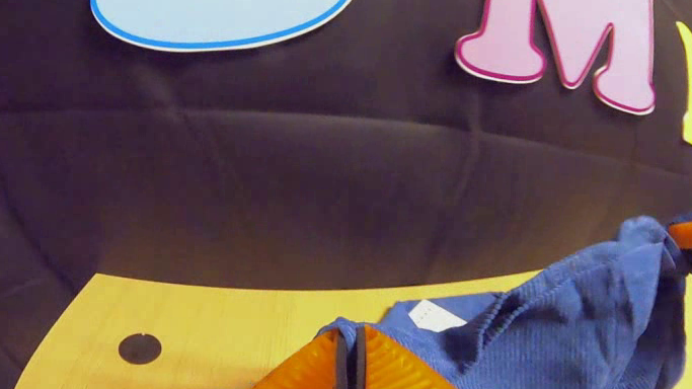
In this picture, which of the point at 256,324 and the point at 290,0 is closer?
the point at 290,0

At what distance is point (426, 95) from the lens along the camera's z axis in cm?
29.6

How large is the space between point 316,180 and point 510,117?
0.754ft

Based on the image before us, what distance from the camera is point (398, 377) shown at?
92mm

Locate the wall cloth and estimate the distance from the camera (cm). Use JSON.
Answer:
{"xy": [267, 161], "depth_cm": 31.9}

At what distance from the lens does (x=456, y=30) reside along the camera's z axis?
268 mm

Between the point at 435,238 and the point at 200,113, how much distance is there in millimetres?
328

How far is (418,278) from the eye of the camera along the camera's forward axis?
1.466 feet

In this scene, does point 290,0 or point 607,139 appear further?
point 607,139

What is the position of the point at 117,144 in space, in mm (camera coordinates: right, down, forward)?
(-244, -60, 280)

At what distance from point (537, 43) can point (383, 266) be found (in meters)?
0.370

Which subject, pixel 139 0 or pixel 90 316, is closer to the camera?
pixel 139 0

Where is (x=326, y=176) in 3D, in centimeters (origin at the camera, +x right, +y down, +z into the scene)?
(-2.0, -2.1, 33.8)

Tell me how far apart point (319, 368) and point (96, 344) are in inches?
16.38

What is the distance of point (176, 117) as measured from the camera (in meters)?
0.276

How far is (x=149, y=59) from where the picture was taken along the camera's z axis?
24.0 centimetres

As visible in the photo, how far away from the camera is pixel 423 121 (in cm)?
31.2

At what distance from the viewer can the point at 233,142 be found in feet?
0.986

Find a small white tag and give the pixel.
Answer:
(435, 314)
